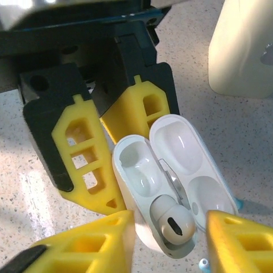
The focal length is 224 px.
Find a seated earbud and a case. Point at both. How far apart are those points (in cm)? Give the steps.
Seated earbud: at (172, 225), depth ≈ 9.2 cm
Case: at (138, 171), depth ≈ 10.6 cm
Gap in the image plane ≈ 2.6 cm
Depth gap = 10.6 - 9.2 = 1.4 cm
Straight-line distance = √(gap in the image plane² + depth gap²) = √(2.6² + 1.4²) = 3.0 cm
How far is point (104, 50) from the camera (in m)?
0.109
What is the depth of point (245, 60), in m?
0.298
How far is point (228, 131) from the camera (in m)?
0.374
